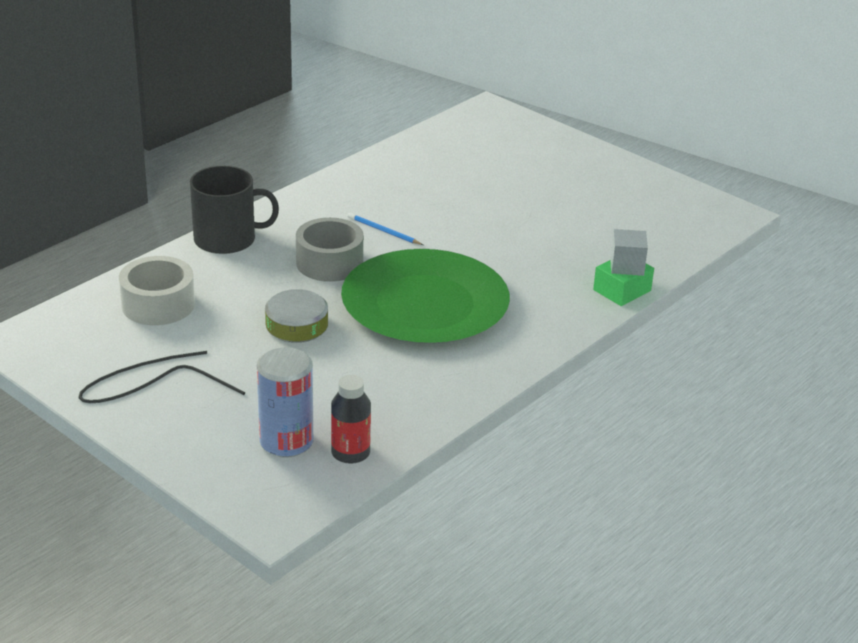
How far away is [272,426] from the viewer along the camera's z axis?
1780mm

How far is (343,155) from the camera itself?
4.374m

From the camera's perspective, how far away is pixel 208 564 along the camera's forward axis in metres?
2.972

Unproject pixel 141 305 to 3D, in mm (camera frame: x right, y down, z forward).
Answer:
(-385, -22, 2008)

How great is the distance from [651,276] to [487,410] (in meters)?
0.371

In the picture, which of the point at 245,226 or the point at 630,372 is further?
the point at 630,372

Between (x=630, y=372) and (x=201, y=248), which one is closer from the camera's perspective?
(x=201, y=248)

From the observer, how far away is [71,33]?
367.3cm

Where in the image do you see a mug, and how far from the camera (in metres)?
(226, 209), 2.137 metres

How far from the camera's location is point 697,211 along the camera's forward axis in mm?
2326

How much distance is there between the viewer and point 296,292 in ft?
6.690

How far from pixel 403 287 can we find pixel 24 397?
1.778 ft

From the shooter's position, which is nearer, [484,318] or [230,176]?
[484,318]

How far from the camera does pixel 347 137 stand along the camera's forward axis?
446.5cm

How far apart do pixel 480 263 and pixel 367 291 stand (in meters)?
0.174

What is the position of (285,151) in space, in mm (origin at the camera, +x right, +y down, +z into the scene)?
(-419, -497, 4380)

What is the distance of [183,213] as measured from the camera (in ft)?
13.368

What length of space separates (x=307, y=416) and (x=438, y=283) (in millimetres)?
412
